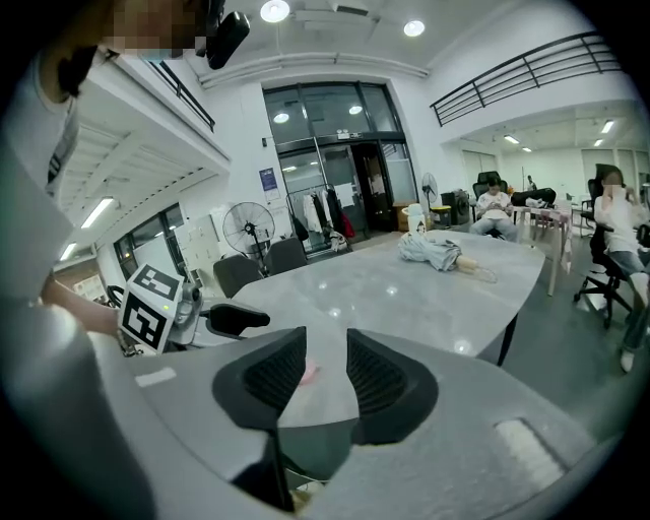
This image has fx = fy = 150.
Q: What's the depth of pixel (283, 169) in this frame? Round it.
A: 301 centimeters
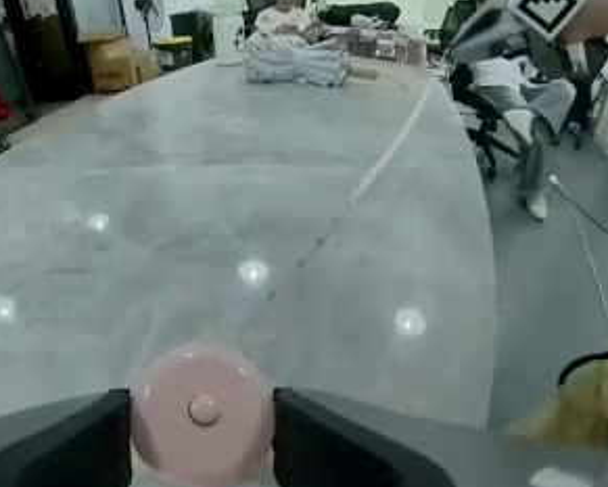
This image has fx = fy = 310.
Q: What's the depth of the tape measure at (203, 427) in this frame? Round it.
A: 9 centimeters
